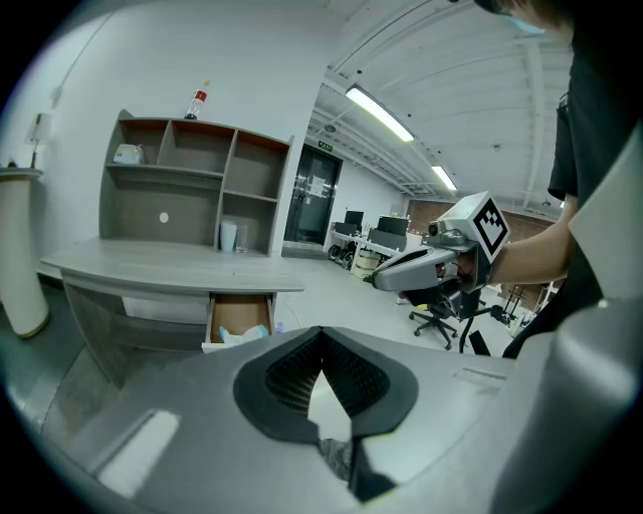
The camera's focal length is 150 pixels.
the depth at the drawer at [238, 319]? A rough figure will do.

45 cm

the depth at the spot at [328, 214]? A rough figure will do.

392 cm

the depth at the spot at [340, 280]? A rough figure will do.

266 cm

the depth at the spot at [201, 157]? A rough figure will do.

55 cm

